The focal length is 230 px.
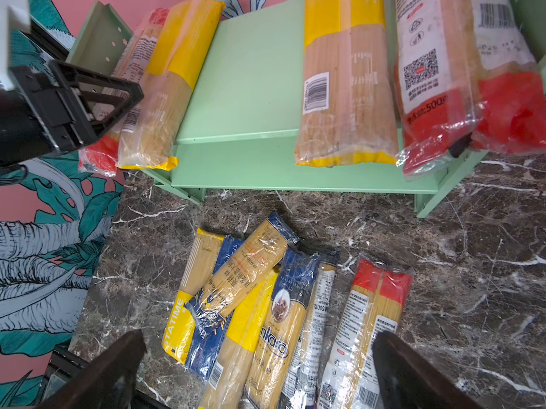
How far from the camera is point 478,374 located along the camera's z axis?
351 millimetres

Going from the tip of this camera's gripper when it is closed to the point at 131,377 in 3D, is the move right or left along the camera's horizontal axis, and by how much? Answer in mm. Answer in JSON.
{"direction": "left", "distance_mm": 46}

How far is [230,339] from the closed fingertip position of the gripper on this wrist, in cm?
40.5

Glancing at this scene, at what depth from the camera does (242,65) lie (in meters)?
0.312

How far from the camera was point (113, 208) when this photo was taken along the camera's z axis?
767 mm

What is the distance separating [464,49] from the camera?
0.589 ft

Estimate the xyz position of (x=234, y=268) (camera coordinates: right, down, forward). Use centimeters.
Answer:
(-8.1, 12.4, 46.1)

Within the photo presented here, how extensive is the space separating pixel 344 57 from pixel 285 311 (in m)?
0.359

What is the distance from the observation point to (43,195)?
0.576 metres

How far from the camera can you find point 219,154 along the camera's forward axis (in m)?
0.476

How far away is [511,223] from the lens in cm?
40.1

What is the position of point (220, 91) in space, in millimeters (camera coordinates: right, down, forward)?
(-72, -143, 311)

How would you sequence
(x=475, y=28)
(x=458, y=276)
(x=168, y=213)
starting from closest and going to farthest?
(x=475, y=28), (x=458, y=276), (x=168, y=213)

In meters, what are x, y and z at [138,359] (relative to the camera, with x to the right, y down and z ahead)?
(-0.054, 0.058, 0.086)

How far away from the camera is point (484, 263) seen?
1.290 feet

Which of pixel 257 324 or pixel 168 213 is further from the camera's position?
pixel 168 213

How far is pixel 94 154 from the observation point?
29.5 cm

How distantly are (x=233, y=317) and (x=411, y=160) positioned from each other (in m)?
0.409

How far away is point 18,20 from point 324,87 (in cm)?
27.4

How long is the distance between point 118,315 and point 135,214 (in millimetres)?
269

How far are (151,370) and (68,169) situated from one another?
57.2 centimetres

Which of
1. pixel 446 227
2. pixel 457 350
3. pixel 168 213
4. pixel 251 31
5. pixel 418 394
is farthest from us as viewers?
pixel 168 213

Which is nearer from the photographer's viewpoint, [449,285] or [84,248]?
[449,285]

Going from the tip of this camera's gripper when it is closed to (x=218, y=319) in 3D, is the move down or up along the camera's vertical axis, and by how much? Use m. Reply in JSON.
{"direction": "down", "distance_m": 0.159}

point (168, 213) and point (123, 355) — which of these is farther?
point (168, 213)

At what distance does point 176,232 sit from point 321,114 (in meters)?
0.522

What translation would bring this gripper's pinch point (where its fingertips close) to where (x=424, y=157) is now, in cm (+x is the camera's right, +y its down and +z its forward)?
(12.3, -8.7, 9.4)
